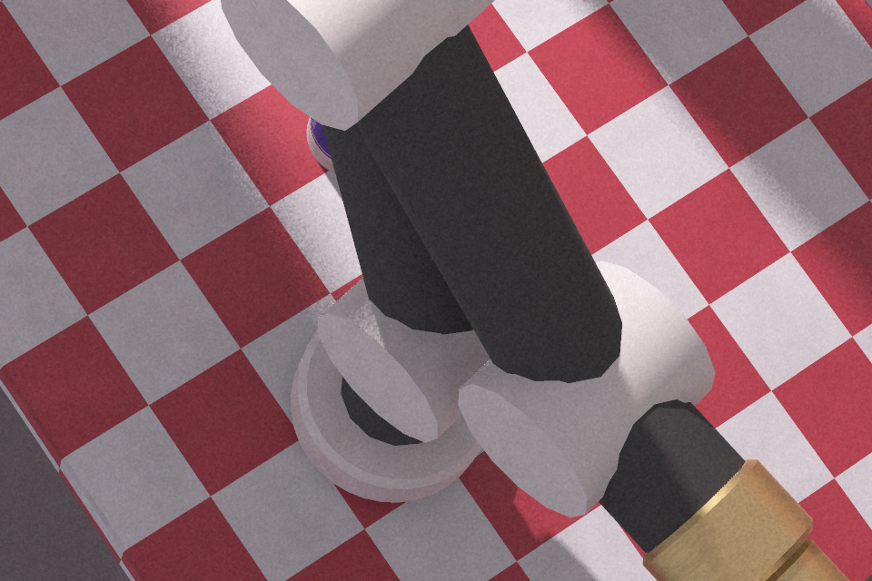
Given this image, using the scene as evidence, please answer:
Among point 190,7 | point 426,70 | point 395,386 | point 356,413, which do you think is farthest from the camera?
point 190,7

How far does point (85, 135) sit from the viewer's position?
1.462 meters

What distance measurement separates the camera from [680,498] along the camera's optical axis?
1218 millimetres

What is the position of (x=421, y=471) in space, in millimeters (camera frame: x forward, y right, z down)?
(1401, -7, 89)

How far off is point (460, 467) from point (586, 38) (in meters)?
0.261

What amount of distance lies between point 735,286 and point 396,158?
400 millimetres

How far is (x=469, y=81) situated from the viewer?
1.128 metres

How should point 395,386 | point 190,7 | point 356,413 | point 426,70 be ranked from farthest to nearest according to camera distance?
point 190,7 > point 356,413 > point 395,386 > point 426,70

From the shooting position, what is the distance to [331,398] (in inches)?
55.30

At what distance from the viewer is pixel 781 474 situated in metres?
1.471

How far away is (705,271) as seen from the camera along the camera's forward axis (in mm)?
1499

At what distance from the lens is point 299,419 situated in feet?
4.632

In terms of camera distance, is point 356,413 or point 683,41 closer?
point 356,413

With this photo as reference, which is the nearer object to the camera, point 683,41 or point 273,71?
point 273,71

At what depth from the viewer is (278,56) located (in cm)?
111.7

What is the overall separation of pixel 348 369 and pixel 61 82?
0.853 ft

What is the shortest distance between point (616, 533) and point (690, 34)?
281 millimetres

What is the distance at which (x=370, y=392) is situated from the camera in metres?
1.313

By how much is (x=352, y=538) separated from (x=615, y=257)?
20.8cm

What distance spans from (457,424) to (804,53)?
11.97 inches

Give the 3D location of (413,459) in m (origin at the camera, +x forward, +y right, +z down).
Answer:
(1.402, -0.011, 0.083)

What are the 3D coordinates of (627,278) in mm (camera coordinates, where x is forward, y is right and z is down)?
(1235, 82, -5)

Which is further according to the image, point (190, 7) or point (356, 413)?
point (190, 7)
